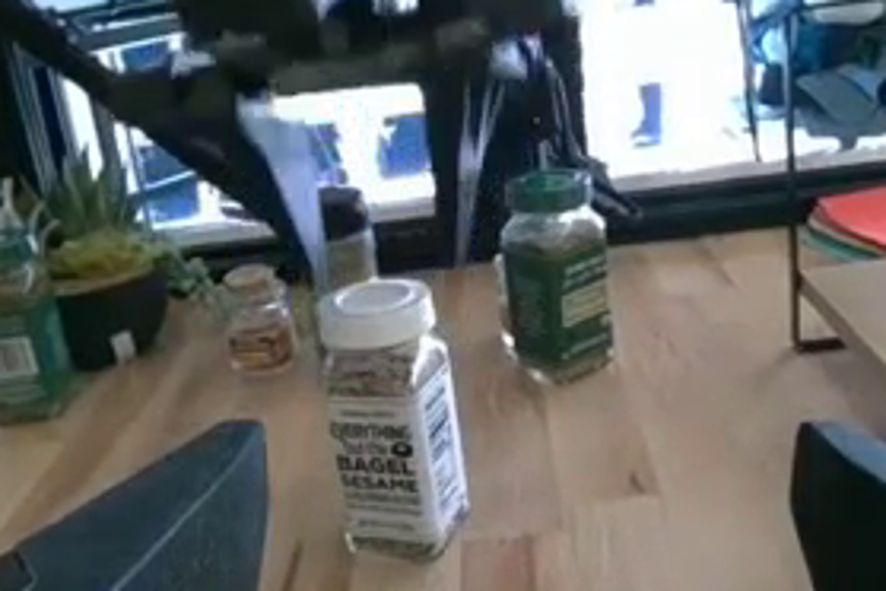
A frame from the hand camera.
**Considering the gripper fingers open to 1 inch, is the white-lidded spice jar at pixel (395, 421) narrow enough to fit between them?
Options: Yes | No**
No

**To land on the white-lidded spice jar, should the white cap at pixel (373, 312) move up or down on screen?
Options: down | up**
down

